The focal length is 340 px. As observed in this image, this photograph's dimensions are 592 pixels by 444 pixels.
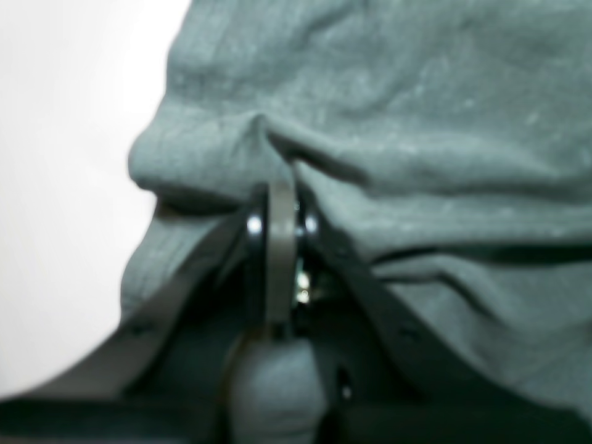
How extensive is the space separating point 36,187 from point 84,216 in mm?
26

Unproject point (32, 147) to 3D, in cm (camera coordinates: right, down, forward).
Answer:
(-11.0, -3.1, 13.2)

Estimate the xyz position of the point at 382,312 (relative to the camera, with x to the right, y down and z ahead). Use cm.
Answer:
(1.7, 1.8, 6.7)

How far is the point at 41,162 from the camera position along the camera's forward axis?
13.2cm

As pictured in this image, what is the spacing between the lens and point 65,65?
13.1 cm

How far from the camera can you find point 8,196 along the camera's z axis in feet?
0.44

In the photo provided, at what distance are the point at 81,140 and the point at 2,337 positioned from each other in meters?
0.10

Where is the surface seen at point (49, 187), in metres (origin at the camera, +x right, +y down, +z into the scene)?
(-0.102, -0.014, 0.131)

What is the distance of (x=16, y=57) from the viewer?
13.4 centimetres

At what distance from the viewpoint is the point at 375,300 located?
0.229 feet

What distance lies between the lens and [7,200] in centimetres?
13.6

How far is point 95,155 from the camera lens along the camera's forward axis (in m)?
0.13

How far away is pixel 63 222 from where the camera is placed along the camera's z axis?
13.0 cm

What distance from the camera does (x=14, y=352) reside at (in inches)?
5.47
